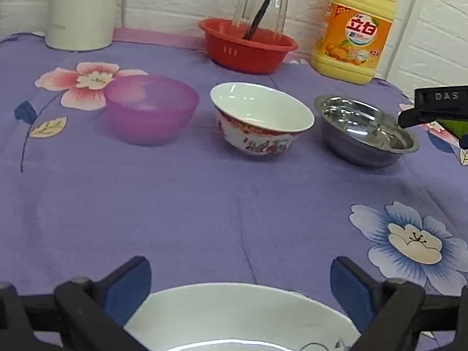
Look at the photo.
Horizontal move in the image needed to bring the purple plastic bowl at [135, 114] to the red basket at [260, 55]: right.
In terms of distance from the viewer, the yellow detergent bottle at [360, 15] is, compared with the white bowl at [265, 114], farther.
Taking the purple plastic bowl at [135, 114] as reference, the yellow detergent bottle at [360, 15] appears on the right side in the photo.
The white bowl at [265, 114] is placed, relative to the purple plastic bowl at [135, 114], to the right in this shot.
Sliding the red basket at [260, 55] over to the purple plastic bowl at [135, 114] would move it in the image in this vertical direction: down.
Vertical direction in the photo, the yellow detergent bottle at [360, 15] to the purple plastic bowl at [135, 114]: down.
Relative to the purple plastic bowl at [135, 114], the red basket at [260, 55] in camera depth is farther.
